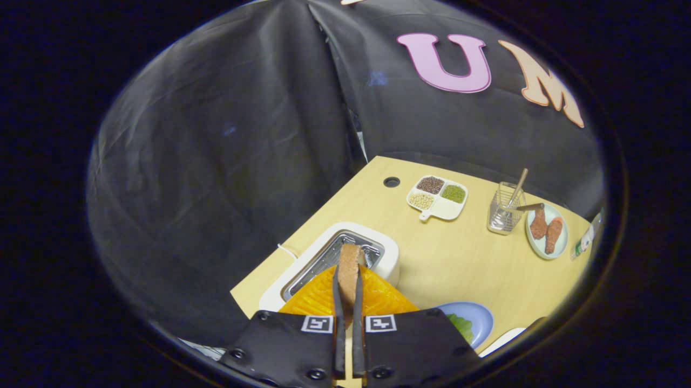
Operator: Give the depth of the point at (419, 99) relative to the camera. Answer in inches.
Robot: about 19.8 inches
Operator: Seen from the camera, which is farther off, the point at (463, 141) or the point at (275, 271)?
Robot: the point at (463, 141)
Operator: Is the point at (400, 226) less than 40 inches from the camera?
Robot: yes
